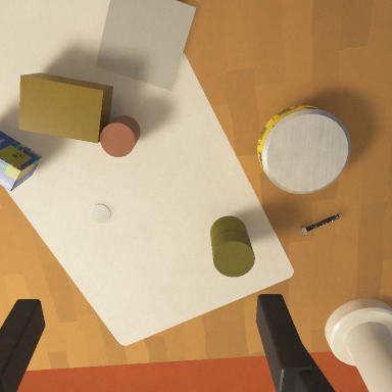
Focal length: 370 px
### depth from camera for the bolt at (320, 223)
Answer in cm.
42.6 cm.

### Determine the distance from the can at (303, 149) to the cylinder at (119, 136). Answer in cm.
17.7 cm.

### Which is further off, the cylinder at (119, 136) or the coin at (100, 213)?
The coin.

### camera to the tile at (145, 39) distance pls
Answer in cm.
35.9 cm.

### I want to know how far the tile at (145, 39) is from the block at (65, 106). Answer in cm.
10.2 cm.

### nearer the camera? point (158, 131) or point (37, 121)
Point (37, 121).

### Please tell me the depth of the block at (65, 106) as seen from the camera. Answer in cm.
33.7 cm.

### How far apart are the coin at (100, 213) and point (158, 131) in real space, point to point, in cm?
11.7 cm.

